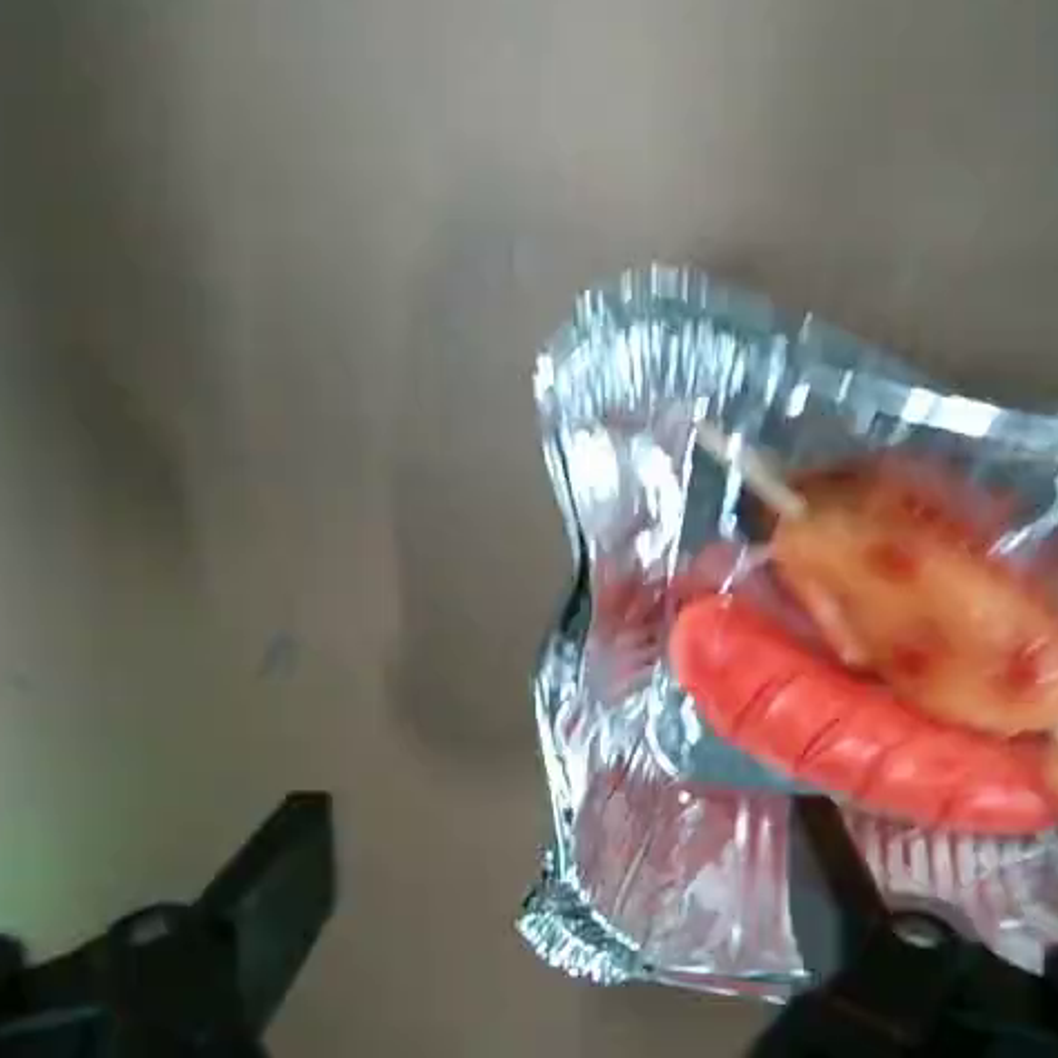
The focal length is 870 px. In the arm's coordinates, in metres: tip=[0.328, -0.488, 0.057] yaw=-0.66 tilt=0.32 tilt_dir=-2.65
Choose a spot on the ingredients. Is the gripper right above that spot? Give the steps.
Ingredients: pixel (876, 735)
Spot straight below the gripper: (577, 771)
Gap right in the picture ≈ 0.058 m
Gap up in the picture ≈ 0.003 m
Picture right, in the arm's axes = (cos(yaw), sin(yaw)) = (cos(-0.66), sin(-0.66)) = (0.790, -0.613)
Picture up, in the arm's axes = (-sin(yaw), cos(yaw)) = (0.613, 0.790)
Move = gap right * picture right + gap up * picture up = 0.058 * (0.790, -0.613) + 0.003 * (0.613, 0.790) = (0.048, -0.033) m
Goal = tip + move = (0.328, -0.488) + (0.048, -0.033) = (0.376, -0.521) m
Length of the move = sqrt(0.048^2 + (-0.033)^2) = 0.058 m
Lined up (within 0.02 m)? 0.058 >= 0.02, so no
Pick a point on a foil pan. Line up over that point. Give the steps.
Foil pan: pixel (650, 905)
Spot straight below the gripper: (577, 771)
Gap right in the picture ≈ 0.016 m
Gap up in the picture ≈ -0.035 m
Picture right, in the arm's axes = (cos(yaw), sin(yaw)) = (cos(-0.66), sin(-0.66)) = (0.790, -0.613)
Picture up, in the arm's axes = (-sin(yaw), cos(yaw)) = (0.613, 0.790)
Move = gap right * picture right + gap up * picture up = 0.016 * (0.790, -0.613) + (-0.035) * (0.613, 0.790) = (-0.009, -0.037) m
Goal = tip + move = (0.328, -0.488) + (-0.009, -0.037) = (0.319, -0.525) m
Length of the move = sqrt((-0.009)^2 + (-0.037)^2) = 0.038 m
Lined up already (within 0.02 m)? 0.038 >= 0.02, so no
